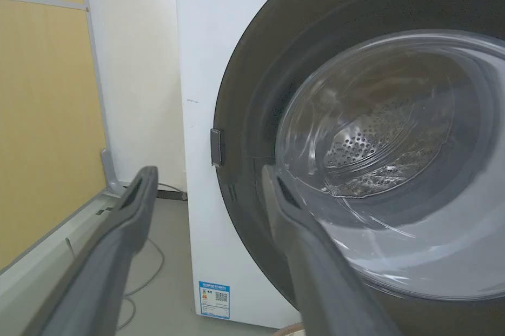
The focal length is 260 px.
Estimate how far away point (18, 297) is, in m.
0.70
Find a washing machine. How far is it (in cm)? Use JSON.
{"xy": [372, 77], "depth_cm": 36.9}
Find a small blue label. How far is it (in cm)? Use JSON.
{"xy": [213, 293], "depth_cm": 57.1}
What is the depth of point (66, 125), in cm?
86.3
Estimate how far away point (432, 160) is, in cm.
42.1
